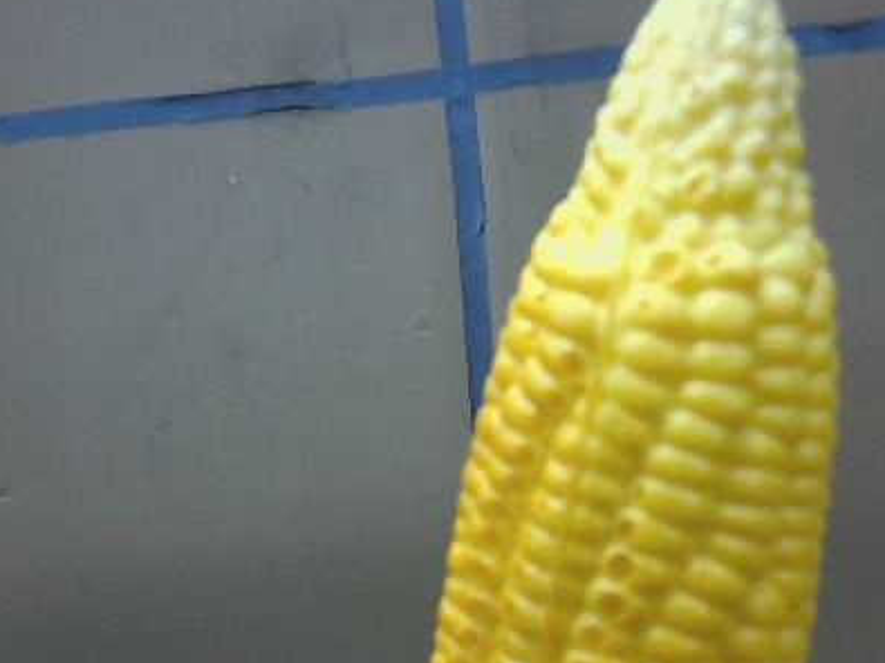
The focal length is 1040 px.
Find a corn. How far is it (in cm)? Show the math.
Position in the image: (637, 547)
Edge pixels: (472, 440), (828, 499)
Size in the image = √((828 - 472)² + (499 - 440)²) = 361 px
Physical size ≈ 4.0 cm
Distance from the camera = focal length · physical size / size in the image = 1040 · 4.0 / 361 = 11.5 cm
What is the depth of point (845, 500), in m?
0.350
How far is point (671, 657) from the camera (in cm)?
10.8
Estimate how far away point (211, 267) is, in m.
0.375
